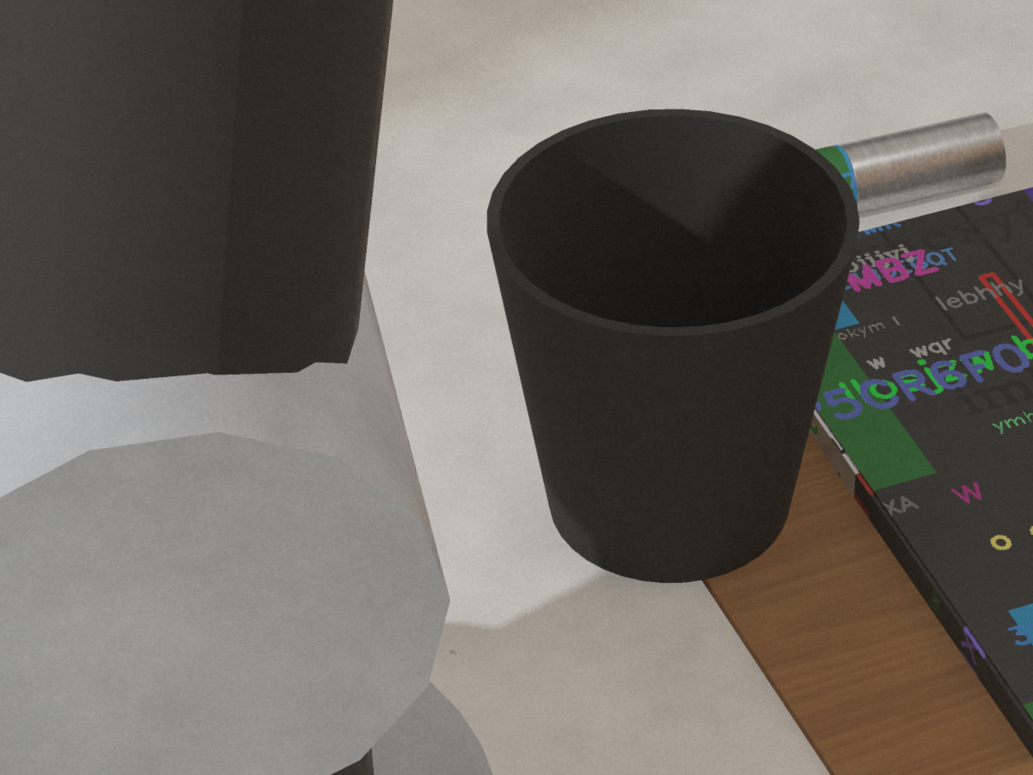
Q1. What depth would a depth sensor at the camera report for point (x=1017, y=489)?
a. 74 cm
b. 161 cm
A1. a

Q2. From this vantage point, how far off is the cup located at (x=671, y=404)?
a. 68 cm
b. 41 cm
A2. a

Q3. Estimate the distance from the camera to point (x=215, y=175).
a. 24 cm
b. 48 cm
A3. b

Q4. If I'm looking through this camera, how far away is the battery located at (x=921, y=161)?
a. 39 cm
b. 84 cm
c. 19 cm
d. 177 cm
A4. b

Q5. Point (x=924, y=238) — depth?
a. 140 cm
b. 82 cm
A5. b

Q6. i need the depth for point (x=843, y=350)
a. 78 cm
b. 113 cm
A6. a

